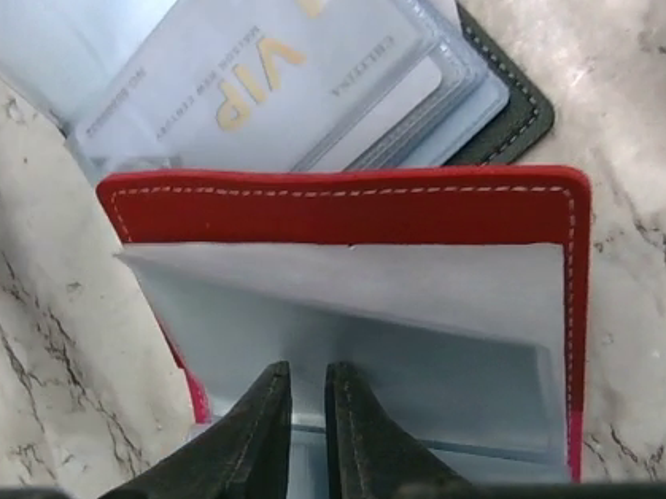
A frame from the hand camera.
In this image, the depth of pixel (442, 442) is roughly fifteen centimetres.
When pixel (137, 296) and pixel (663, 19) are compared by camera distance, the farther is pixel (137, 296).
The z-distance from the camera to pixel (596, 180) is fourteen centimetres.
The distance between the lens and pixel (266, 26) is fifteen centimetres.
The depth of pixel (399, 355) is thirteen centimetres.
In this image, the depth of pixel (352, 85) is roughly fourteen centimetres.
